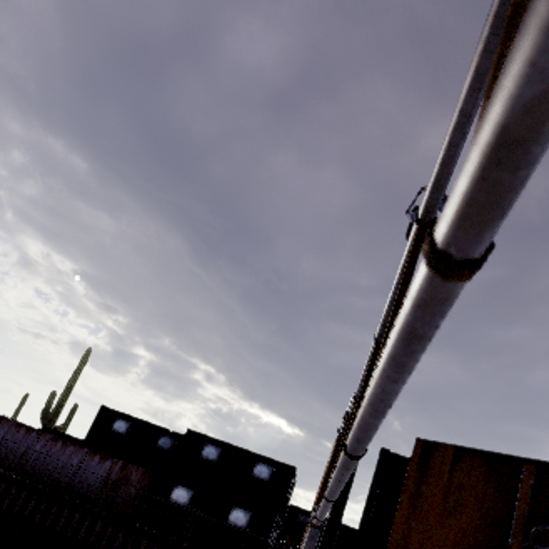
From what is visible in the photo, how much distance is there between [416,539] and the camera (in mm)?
3266

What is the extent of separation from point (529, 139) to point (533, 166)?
0.8 inches

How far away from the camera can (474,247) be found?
0.32 m

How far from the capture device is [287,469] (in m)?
26.2

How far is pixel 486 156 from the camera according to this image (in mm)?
265

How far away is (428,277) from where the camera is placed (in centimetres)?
37

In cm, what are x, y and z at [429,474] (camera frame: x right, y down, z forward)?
(106, 138, 348)

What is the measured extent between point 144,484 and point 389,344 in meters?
25.9

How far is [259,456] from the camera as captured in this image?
26611 millimetres

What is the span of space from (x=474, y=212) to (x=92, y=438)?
1288 inches

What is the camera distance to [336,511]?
12.3 metres

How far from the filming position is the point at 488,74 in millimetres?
800

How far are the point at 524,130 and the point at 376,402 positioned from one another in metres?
0.42

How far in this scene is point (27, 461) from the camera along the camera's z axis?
22.2 metres

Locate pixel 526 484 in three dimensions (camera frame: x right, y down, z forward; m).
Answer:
(1.54, 1.30, 3.11)

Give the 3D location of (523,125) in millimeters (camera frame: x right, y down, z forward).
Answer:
(108, -63, 241)

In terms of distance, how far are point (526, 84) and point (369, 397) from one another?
450 millimetres
